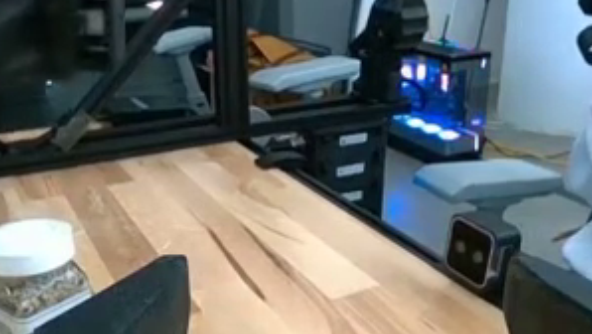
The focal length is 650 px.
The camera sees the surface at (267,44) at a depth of 141.0 centimeters.
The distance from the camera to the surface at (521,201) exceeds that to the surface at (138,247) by 18.4 centimeters.
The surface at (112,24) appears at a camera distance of 31.3 centimeters.
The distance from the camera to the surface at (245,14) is 78.0 centimeters.
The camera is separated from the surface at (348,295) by 47.0 centimeters.
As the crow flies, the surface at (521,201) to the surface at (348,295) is 34.1 centimeters.
